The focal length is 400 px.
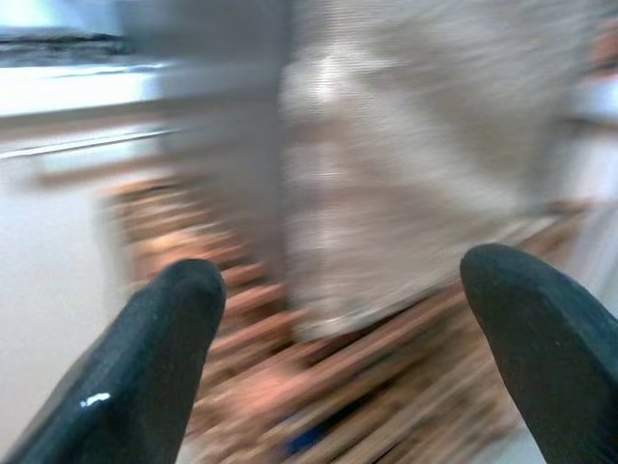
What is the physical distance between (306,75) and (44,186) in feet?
1.632

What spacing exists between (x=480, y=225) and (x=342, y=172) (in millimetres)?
171

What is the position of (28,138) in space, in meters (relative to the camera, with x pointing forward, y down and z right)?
(0.539, -0.130, -0.386)

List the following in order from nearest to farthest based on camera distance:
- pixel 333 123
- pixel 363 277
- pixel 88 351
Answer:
pixel 88 351 < pixel 333 123 < pixel 363 277

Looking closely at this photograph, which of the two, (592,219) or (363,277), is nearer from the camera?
(363,277)

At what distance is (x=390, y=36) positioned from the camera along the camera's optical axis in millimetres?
235

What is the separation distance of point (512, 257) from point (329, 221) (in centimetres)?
20.5

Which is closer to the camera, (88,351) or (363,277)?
(88,351)

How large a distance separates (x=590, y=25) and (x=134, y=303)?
15.89 inches

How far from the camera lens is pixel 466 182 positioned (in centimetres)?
32.7

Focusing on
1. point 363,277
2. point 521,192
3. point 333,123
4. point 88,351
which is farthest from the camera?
point 521,192

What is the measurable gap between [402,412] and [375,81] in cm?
40.4

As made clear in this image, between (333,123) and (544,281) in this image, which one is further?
(333,123)

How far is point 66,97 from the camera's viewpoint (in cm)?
54.3

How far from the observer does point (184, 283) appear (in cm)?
8.1

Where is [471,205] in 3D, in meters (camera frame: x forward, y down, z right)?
(0.346, -0.025, 0.141)

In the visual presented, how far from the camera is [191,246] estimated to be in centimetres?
47.6

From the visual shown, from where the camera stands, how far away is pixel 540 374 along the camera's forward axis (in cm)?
7.3

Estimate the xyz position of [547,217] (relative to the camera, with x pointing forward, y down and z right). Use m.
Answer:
(0.448, -0.019, 0.269)

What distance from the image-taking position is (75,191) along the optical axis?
59.8 cm

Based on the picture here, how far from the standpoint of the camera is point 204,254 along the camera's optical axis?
457 millimetres

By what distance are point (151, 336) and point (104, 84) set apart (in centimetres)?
61.2

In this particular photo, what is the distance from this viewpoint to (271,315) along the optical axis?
0.358 metres
